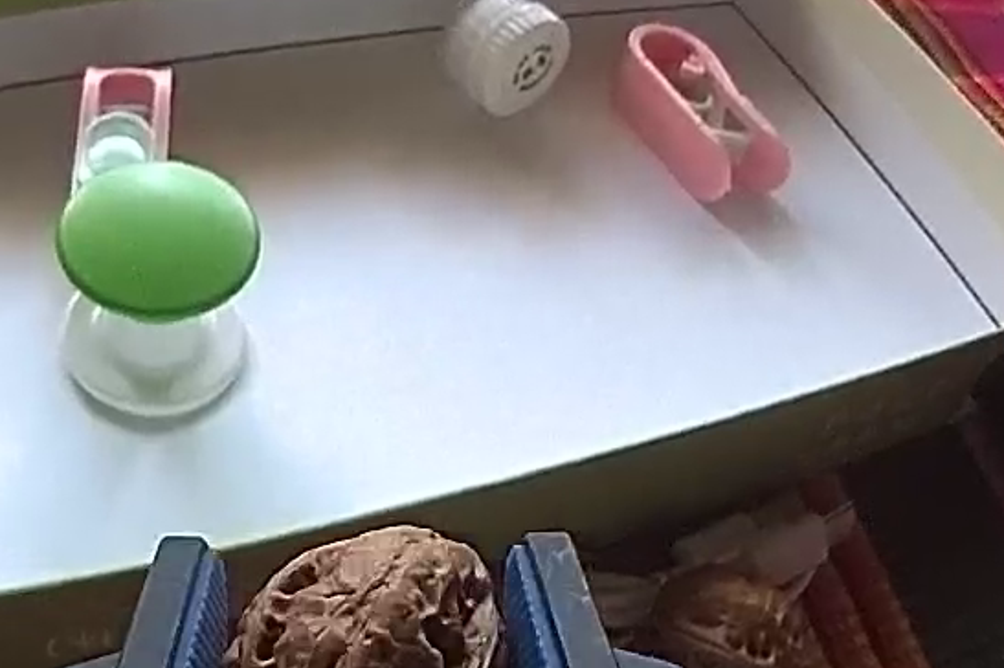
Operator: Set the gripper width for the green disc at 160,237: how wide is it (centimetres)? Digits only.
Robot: 3.2
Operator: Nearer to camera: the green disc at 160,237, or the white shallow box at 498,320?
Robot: green disc
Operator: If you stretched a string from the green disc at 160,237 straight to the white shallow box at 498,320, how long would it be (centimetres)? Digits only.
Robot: 7.3
